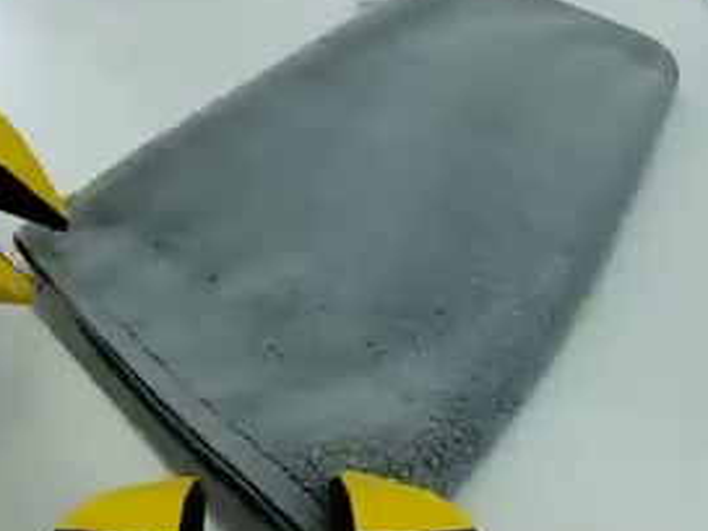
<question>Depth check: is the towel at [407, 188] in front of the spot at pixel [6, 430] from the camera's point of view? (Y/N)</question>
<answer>N.</answer>
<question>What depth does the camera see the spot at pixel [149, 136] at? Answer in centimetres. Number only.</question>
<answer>25.7</answer>
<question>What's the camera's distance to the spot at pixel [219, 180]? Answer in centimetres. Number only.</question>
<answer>22.0</answer>
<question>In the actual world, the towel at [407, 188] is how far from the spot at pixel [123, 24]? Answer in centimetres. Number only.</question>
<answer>26.0</answer>
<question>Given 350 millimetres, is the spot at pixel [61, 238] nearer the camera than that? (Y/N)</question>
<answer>Y.</answer>
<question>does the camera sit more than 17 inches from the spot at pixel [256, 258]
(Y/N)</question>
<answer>N.</answer>
